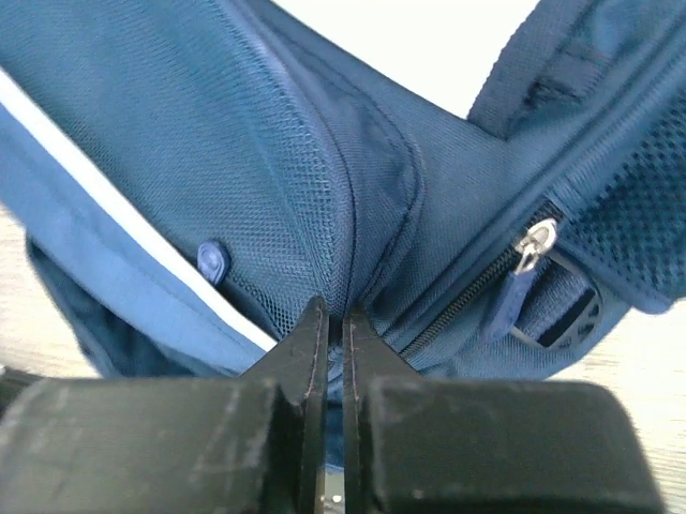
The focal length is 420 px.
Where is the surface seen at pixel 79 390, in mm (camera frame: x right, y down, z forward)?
(-21, 11, 34)

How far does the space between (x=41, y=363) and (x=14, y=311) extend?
6.2 cm

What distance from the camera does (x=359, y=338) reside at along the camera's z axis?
0.333 feet

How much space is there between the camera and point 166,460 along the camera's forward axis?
0.030 metres

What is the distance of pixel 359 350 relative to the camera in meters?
0.094

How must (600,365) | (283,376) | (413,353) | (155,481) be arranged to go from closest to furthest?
1. (155,481)
2. (283,376)
3. (413,353)
4. (600,365)

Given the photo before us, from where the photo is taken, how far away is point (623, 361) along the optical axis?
0.222m

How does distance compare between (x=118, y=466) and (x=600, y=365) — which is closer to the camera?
(x=118, y=466)

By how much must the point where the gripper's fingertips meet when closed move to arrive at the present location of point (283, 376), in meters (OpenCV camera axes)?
(-0.009, 0.005, -0.070)

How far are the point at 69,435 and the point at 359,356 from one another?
64 mm

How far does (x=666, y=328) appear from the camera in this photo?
21.3 centimetres

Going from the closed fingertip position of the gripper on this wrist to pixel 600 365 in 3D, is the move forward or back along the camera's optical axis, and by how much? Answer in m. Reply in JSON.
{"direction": "forward", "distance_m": 0.077}

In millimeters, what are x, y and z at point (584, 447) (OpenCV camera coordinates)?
(18, 14, 31)

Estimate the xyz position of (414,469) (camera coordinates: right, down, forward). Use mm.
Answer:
(5, 15, 30)

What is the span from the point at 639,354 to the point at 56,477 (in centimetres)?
26.1

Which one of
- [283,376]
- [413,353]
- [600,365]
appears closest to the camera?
[283,376]

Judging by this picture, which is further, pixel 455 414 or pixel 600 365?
pixel 600 365

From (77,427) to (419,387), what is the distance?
2.7 centimetres

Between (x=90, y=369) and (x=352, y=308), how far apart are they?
0.368 meters

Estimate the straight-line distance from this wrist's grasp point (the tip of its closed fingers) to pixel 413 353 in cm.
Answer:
3.3

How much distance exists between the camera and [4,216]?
1.363 ft

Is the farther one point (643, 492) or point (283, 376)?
point (283, 376)

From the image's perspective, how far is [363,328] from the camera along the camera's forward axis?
110 mm

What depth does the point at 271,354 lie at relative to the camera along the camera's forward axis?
9.1cm

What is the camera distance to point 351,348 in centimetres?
9.5
